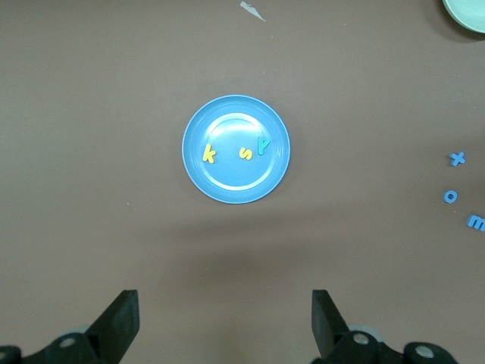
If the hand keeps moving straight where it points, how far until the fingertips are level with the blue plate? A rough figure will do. 40 cm
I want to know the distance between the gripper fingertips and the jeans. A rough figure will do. not in view
